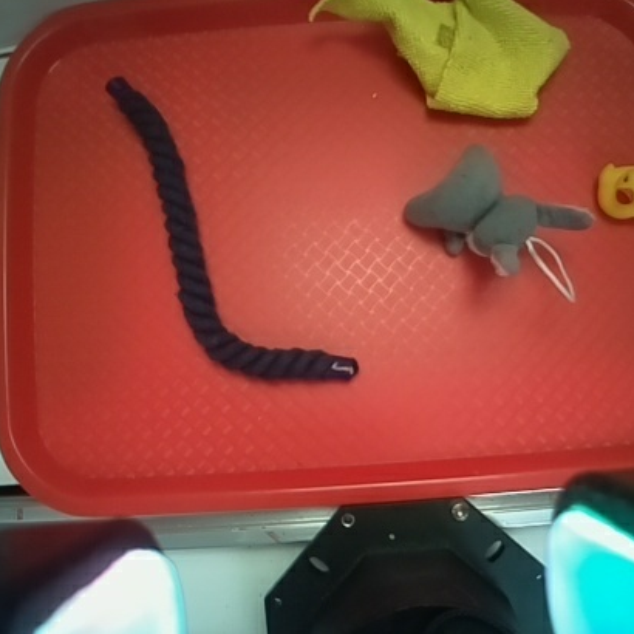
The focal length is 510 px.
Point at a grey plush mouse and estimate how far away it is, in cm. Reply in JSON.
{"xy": [495, 215], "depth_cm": 25.8}
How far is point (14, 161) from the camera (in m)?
0.291
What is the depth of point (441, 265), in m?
0.294
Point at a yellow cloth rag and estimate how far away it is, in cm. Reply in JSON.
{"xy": [486, 62], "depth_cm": 28.3}
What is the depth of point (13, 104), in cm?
29.2
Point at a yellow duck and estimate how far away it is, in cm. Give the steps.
Pixel: (627, 192)
Endpoints: (627, 166), (627, 220)
Span in pixels = 220 − 166 = 54 px
Physical span ≈ 3.0 cm
Depth = focal length × physical span ÷ span in pixels = 510 × 3.0 ÷ 54 = 28.3 cm
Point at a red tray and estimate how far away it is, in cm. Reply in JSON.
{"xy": [365, 453], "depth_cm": 28.6}
